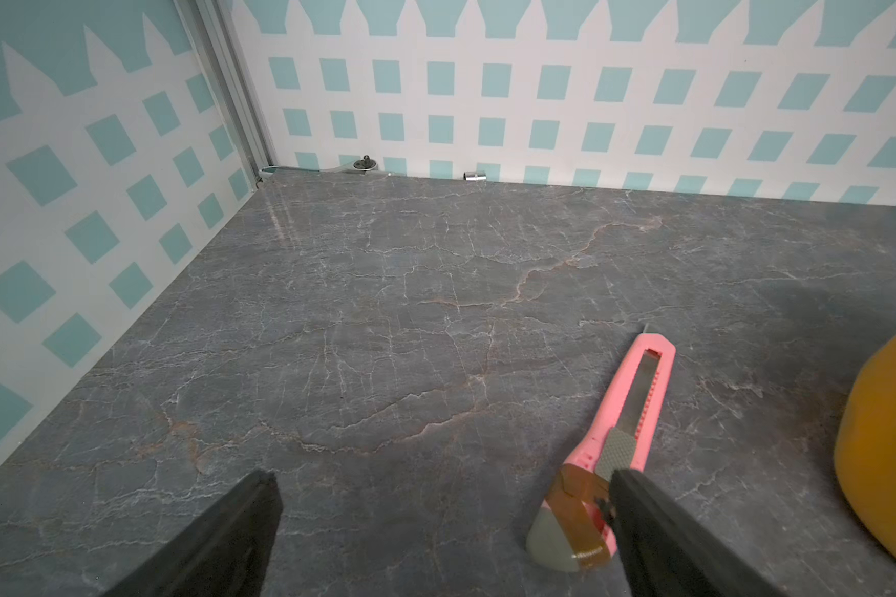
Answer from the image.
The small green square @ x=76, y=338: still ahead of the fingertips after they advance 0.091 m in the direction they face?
yes
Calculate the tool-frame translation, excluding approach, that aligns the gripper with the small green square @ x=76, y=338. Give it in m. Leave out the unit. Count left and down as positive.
0.283, 0.059
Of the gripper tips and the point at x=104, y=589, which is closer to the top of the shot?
the gripper tips
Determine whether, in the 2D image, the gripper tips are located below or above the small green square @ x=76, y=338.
below
